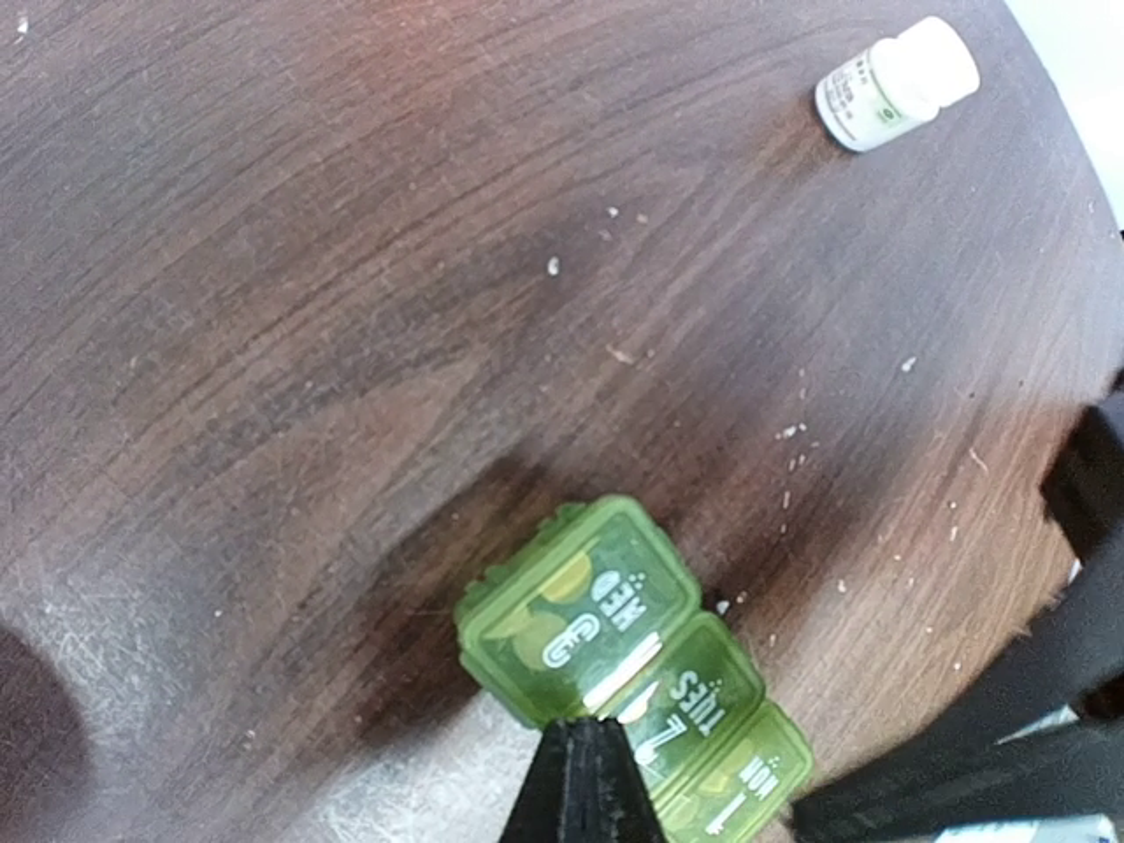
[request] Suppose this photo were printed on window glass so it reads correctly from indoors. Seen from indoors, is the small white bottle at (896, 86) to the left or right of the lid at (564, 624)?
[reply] right
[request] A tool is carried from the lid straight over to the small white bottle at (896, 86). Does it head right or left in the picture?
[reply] right
